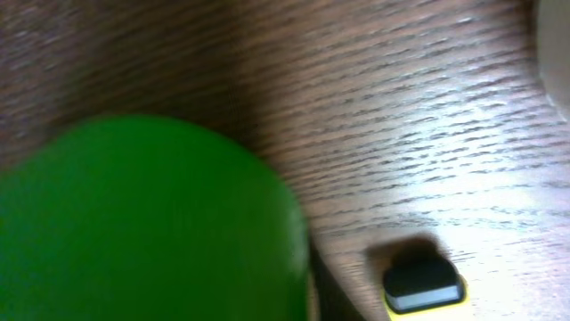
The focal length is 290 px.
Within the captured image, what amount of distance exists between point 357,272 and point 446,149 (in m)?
0.052

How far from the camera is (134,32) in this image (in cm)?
6.1

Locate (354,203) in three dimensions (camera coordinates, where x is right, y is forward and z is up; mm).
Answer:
(21, 83, -13)

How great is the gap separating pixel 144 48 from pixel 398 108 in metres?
0.058

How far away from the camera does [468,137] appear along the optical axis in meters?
0.070

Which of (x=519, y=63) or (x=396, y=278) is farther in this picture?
(x=396, y=278)

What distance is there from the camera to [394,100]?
66mm

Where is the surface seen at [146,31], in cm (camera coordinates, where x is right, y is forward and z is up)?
(-2.9, 6.0, 2.7)

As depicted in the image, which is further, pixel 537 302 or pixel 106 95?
pixel 537 302

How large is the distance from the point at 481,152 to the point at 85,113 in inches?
3.92

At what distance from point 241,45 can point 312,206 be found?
48mm

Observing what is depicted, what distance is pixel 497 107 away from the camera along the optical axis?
2.58 inches

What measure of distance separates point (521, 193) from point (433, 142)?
3.2 centimetres

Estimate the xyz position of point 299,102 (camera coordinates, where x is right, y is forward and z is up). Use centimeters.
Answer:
(0.4, 6.7, 1.3)

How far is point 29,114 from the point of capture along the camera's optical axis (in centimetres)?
7.2

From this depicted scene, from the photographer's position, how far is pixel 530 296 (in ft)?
0.338

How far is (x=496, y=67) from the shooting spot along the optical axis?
61mm

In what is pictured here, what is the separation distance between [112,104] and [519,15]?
90 mm

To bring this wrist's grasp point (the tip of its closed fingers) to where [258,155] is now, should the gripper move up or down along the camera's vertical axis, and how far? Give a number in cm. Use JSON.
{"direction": "up", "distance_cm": 3.6}

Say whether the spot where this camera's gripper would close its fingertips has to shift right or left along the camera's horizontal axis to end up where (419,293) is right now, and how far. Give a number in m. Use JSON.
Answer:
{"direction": "right", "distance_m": 0.042}

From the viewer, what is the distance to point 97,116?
72mm

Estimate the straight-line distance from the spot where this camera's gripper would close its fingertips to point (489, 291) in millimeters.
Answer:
76

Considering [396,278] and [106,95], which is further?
[396,278]

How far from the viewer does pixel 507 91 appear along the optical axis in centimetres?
6.4

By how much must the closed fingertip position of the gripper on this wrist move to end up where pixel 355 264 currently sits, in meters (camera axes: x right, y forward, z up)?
(0.025, 0.003, -0.001)
